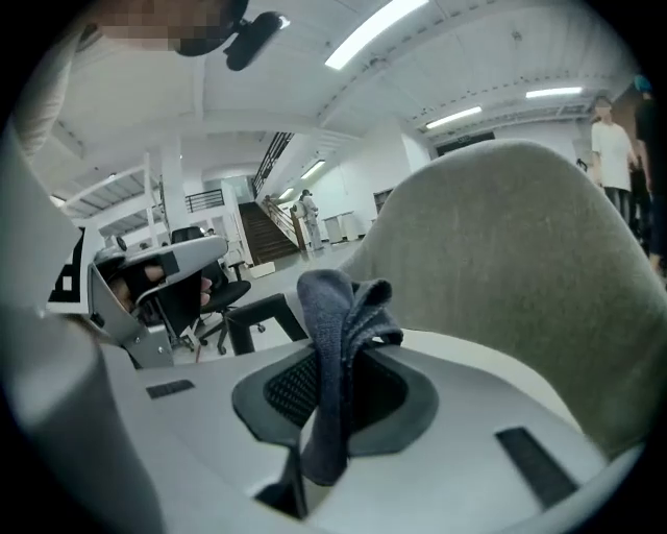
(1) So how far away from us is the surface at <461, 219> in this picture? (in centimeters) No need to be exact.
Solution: Roughly 17 cm from the viewpoint.
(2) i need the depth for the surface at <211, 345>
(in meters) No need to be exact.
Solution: Roughly 1.08 m.
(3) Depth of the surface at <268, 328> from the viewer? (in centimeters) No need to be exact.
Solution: The camera is 130 cm from the surface at <268, 328>.
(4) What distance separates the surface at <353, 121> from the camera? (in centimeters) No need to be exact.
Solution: Looks like 264 cm.
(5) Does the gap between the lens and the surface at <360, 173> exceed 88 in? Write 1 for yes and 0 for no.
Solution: 1
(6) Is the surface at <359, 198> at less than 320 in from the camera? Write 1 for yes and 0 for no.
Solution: 1
